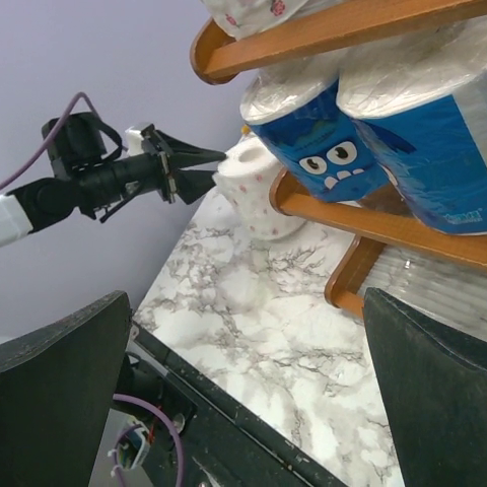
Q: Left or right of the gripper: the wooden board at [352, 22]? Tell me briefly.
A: That's right.
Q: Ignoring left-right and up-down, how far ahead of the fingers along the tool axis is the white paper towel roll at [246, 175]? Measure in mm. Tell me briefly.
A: 334 mm along the approach axis.
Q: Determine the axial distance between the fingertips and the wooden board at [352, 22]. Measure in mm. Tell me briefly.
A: Approximately 115 mm.
